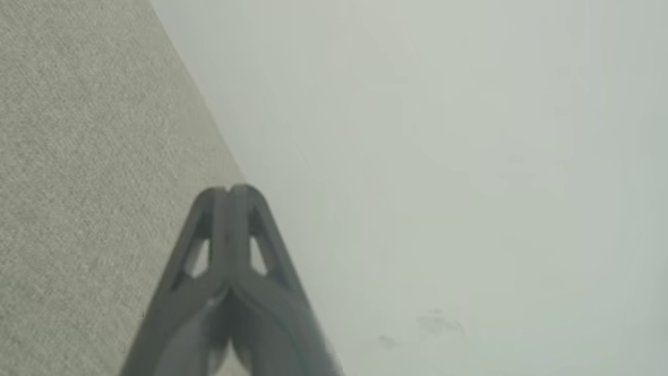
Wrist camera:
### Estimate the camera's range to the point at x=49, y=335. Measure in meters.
0.197 m

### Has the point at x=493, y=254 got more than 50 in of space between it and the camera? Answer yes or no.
No

